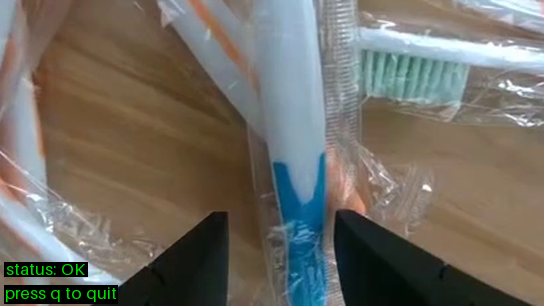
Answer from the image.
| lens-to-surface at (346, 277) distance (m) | 0.10 |
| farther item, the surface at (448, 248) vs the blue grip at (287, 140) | surface at (448, 248) |
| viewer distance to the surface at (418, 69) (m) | 0.11 |
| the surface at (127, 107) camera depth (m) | 0.11 |
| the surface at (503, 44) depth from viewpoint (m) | 0.12 |
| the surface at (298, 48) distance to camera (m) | 0.09 |
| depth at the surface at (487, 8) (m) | 0.11 |
